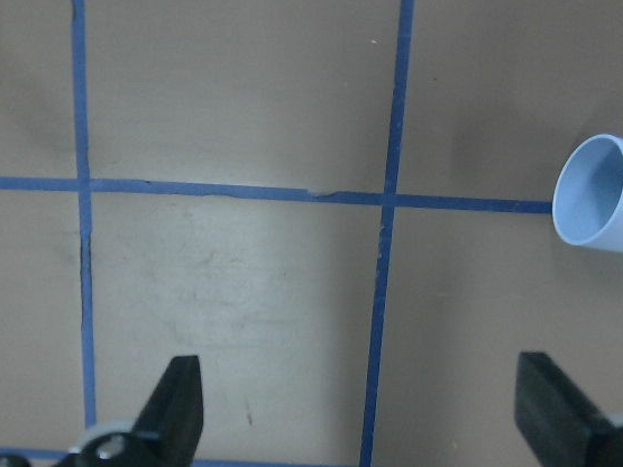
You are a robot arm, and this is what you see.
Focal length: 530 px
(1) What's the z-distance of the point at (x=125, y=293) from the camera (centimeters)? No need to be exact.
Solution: ~43 cm
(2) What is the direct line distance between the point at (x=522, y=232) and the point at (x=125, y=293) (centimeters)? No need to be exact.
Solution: ~32 cm
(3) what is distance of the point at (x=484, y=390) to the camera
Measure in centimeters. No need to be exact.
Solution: ~44 cm
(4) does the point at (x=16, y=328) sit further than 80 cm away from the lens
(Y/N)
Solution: N
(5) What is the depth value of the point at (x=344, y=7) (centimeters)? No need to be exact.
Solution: ~38 cm
